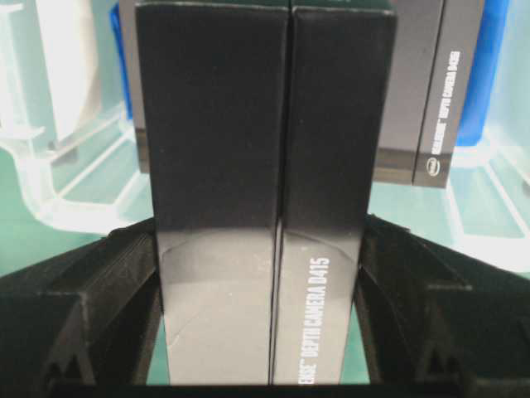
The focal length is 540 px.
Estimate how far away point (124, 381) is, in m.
0.117
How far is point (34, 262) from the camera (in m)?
0.554
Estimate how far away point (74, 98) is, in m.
0.353
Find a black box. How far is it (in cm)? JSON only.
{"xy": [343, 41], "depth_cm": 10.9}
